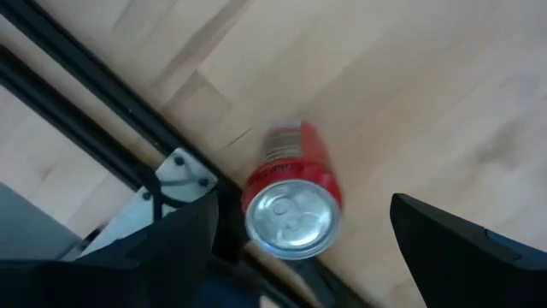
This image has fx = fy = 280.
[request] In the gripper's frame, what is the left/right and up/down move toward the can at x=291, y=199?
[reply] left: 0.1 inches, then down: 0.8 inches
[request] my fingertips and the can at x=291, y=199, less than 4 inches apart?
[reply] yes
